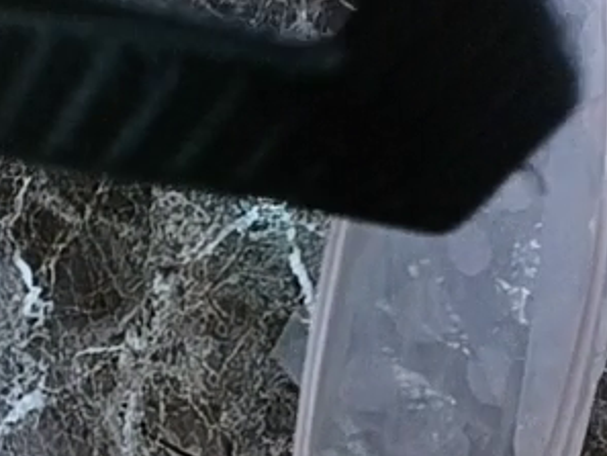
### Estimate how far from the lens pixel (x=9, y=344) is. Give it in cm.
About 26.5 centimeters.

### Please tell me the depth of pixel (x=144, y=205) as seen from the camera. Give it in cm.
Looks like 29.1 centimeters.

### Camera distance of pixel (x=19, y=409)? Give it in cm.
Looks like 25.7 centimeters.

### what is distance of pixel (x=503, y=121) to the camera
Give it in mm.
I'd estimate 51 millimeters.

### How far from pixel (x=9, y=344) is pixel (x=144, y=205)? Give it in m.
Straight line: 0.081 meters.

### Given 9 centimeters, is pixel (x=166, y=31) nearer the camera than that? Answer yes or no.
Yes.

